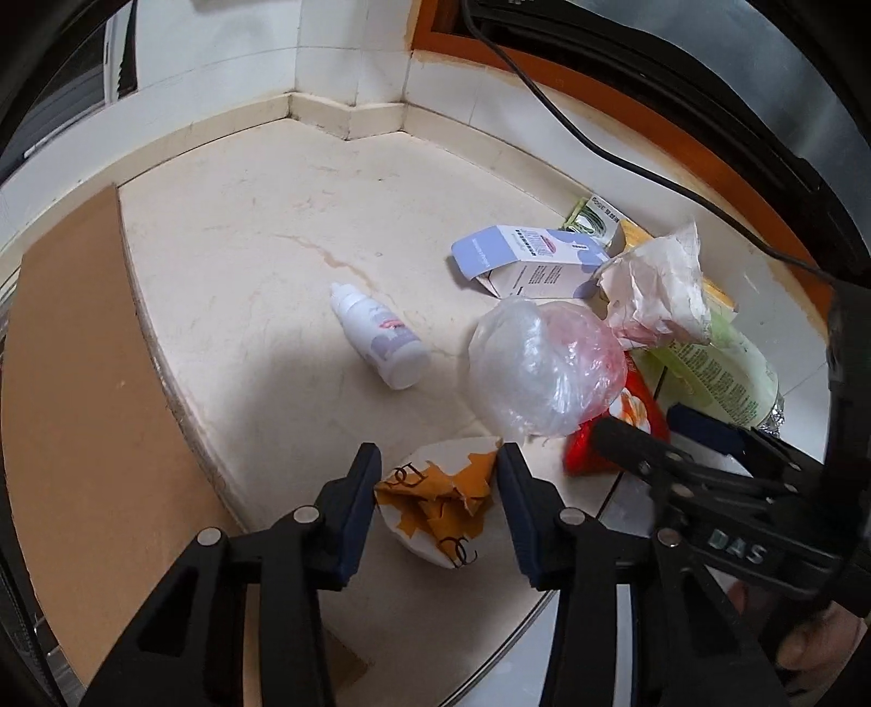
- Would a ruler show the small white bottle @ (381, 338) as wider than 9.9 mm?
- Yes.
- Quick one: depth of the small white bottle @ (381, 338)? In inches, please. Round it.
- 6 in.
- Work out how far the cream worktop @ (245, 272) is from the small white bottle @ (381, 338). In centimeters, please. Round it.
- 11 cm.
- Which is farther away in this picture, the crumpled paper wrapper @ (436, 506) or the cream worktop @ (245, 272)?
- The cream worktop.
